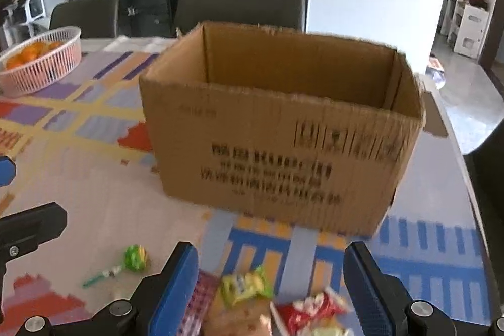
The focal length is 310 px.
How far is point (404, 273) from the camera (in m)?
0.273
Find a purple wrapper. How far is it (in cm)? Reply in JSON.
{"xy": [193, 314], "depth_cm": 23.5}
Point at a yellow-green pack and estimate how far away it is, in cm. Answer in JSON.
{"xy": [246, 286], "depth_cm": 25.2}
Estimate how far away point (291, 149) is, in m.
0.244
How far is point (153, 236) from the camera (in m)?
0.299
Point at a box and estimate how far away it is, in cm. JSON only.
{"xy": [281, 140], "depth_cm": 24.0}
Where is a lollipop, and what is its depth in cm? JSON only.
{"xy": [125, 263], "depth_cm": 25.8}
